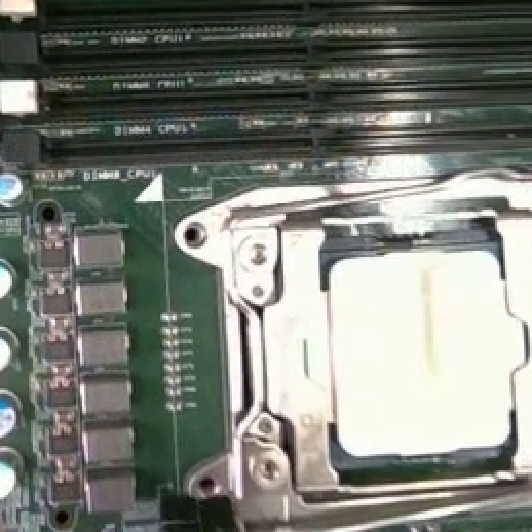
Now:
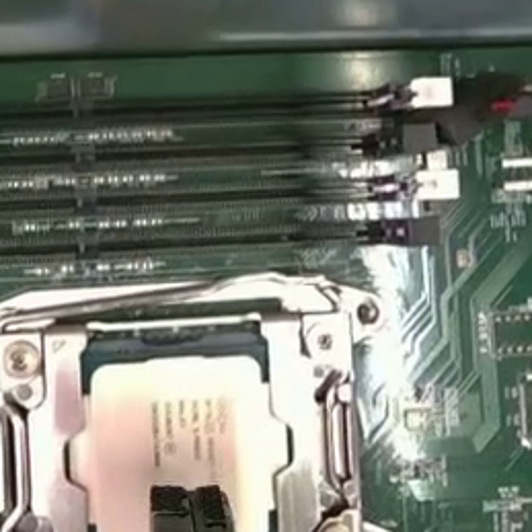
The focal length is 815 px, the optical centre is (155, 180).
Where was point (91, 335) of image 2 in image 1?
[327, 231]
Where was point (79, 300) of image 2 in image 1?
[309, 198]
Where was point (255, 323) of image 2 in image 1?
[490, 219]
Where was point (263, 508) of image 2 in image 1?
[503, 407]
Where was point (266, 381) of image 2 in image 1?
[502, 278]
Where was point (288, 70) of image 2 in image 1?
out of view
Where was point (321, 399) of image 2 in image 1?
out of view
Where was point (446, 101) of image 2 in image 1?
out of view
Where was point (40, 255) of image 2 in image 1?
[268, 152]
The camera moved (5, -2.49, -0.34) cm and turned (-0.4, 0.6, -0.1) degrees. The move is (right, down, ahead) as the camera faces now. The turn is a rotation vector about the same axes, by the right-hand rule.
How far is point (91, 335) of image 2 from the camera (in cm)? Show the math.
Match in image 1: (327, 231)
Lens distortion: small
Without the rotation = (327, 231) rotated by (0.4, -0.6, 0.1) degrees = (318, 225)
Shift in x = 318 - 91 = 227 px
Pixels from centre = 318 - 155 = 163 px
Depth = (focal length * move right - pixels from centre * move ahead) / shift = (815 * 5 - 163 * (-0.34)) / 227 = (4075 - (-55.42)) / 227 = 4130.42 / 227 = 18.2 cm
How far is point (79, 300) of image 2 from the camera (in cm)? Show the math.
Match in image 1: (309, 198)
Lens distortion: small
Without the rotation = (309, 198) rotated by (0.4, -0.6, 0.1) degrees = (300, 193)
Shift in x = 300 - 79 = 221 px
Pixels from centre = 300 - 155 = 145 px
Depth = (focal length * move right - pixels from centre * move ahead) / shift = (815 * 5 - 145 * (-0.34)) / 221 = (4075 - (-49.3)) / 221 = 4124.3 / 221 = 18.7 cm
